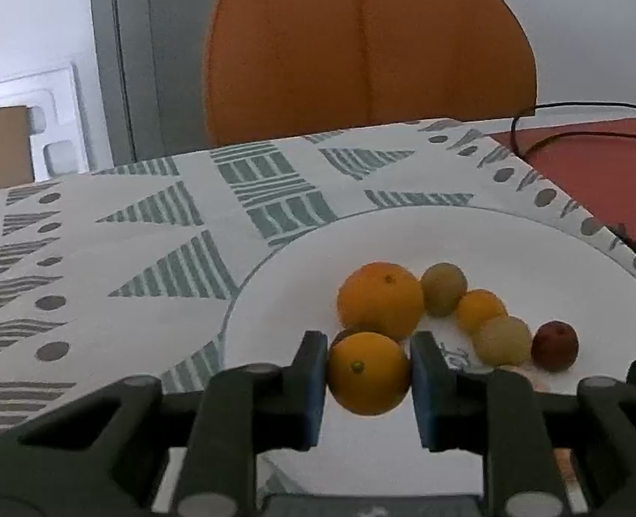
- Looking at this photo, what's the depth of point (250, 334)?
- It's 0.246 meters away.
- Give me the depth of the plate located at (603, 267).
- It's 0.273 meters away.
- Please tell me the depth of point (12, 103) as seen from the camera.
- Roughly 1.425 meters.
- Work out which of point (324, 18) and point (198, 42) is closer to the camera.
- Point (324, 18) is in front.
